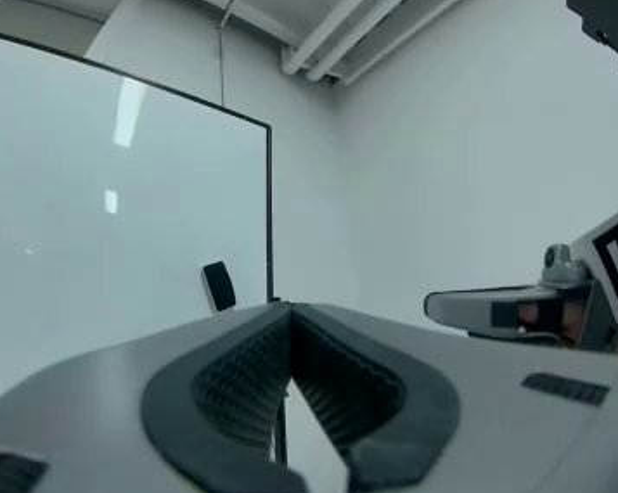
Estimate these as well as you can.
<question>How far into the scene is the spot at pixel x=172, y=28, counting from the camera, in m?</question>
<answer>Somewhere near 0.962 m.</answer>
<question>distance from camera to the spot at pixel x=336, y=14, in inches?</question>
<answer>Somewhere near 41.0 in.</answer>
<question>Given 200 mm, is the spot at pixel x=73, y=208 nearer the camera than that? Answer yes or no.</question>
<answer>No.</answer>
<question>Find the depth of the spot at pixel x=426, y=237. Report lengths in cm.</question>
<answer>Depth: 125.8 cm.</answer>
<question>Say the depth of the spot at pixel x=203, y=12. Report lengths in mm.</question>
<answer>About 1109 mm from the camera.</answer>
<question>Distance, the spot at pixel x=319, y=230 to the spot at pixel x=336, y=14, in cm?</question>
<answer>That's roughly 119.5 cm.</answer>
